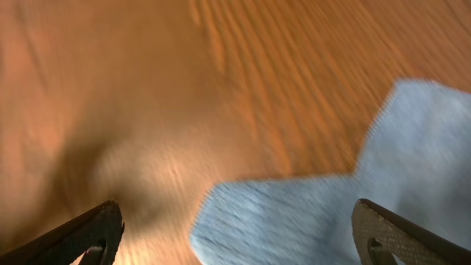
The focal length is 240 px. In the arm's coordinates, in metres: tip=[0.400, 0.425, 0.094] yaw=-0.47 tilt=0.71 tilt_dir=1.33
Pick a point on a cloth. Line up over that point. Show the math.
Cloth: at (274, 221)
Where the gripper would land: (257, 207)
Offset right in the picture ≈ 0.013 m
Offset up in the picture ≈ -0.009 m
Picture right, in the arm's axes = (cos(yaw), sin(yaw)) = (cos(-0.47), sin(-0.47)) = (0.892, -0.453)
Picture up, in the arm's axes = (-sin(yaw), cos(yaw)) = (0.453, 0.892)
Move = offset right × picture right + offset up × picture up = 0.013 × (0.892, -0.453) + (-0.009) × (0.453, 0.892) = (0.008, -0.014) m
Target = tip + move = (0.400, 0.425) + (0.008, -0.014) = (0.408, 0.411) m
Distance to move = √(0.008² + (-0.014)²) = 0.016 m
Lined up to begin with (within 0.02 m)? 0.016 < 0.02, so yes
